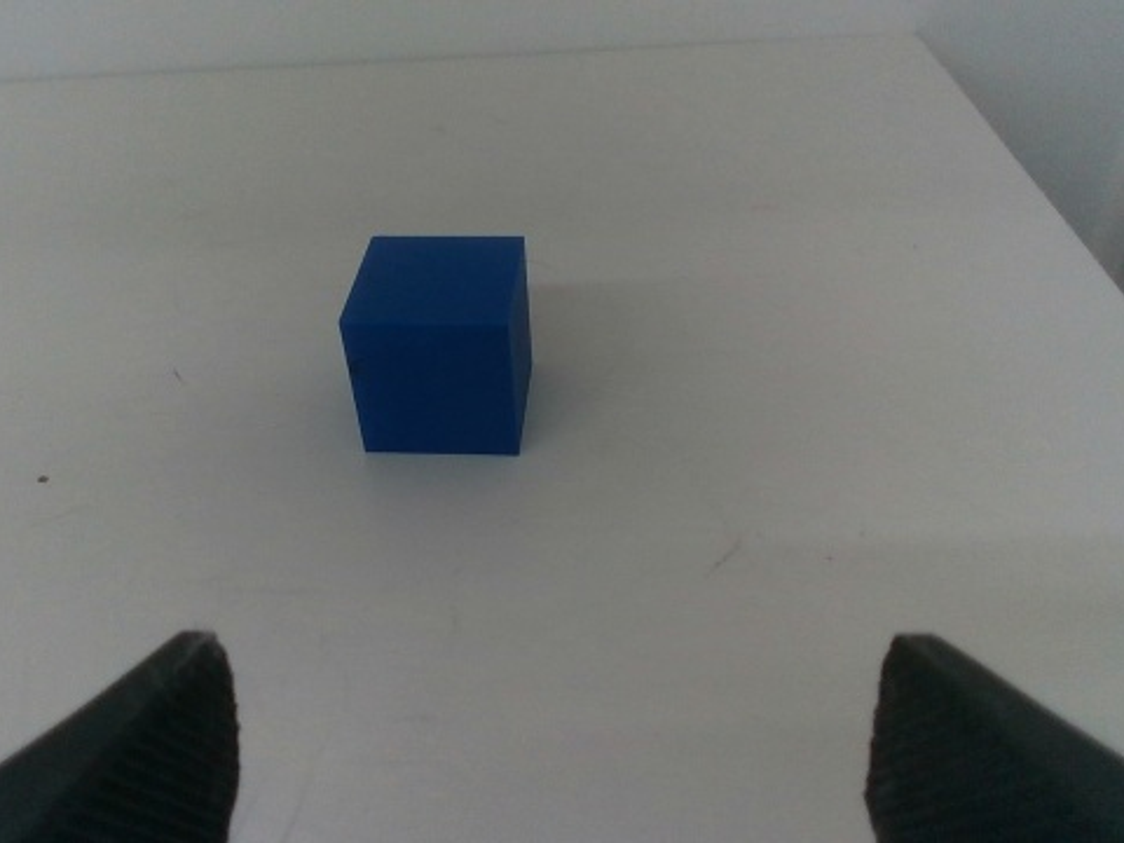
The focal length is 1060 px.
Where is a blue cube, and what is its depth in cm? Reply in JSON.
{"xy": [436, 343], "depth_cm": 30.9}
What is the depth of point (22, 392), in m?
0.378
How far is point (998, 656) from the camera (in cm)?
26.1
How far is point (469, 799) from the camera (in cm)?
24.1
